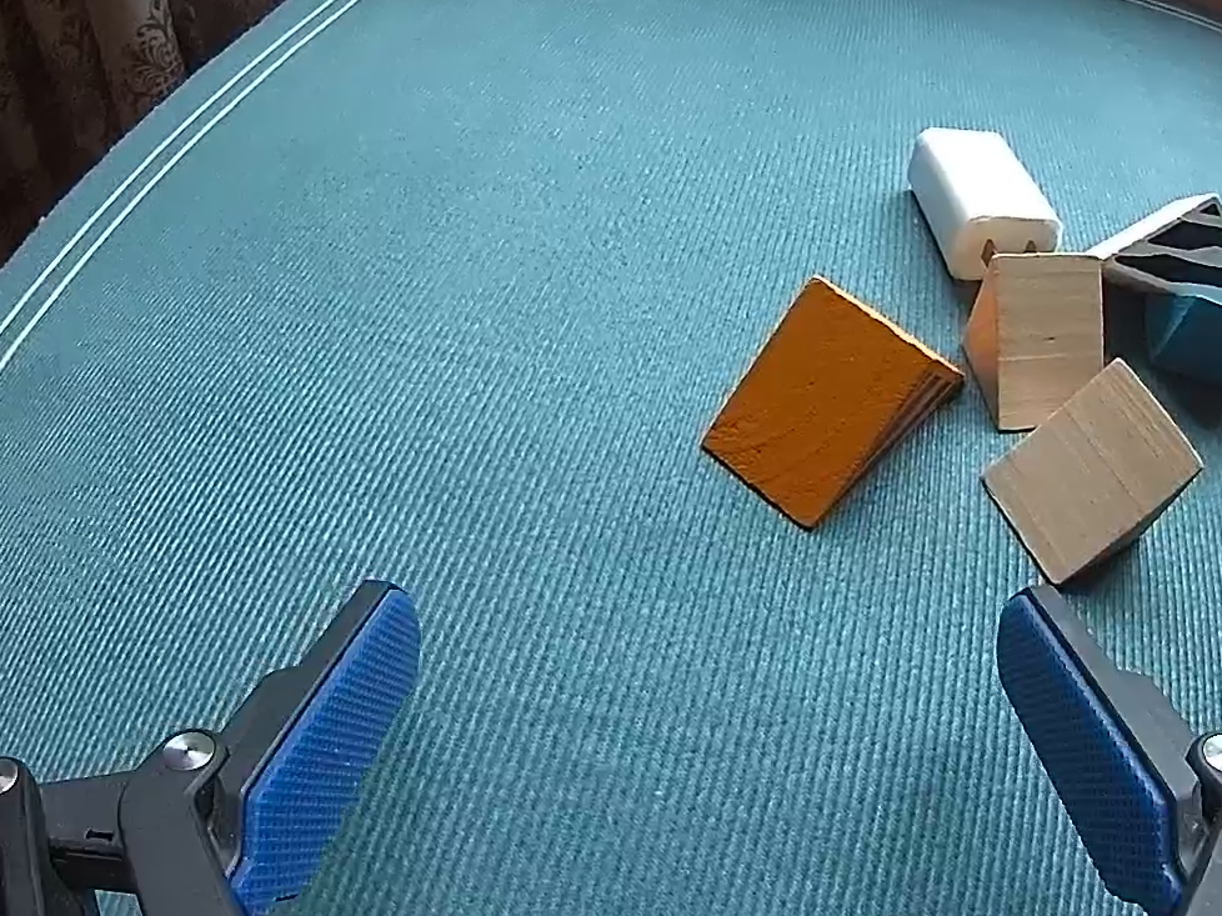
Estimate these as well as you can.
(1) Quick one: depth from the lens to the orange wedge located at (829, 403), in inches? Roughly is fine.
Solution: 6 in
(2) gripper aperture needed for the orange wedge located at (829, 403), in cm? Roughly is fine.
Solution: 3 cm
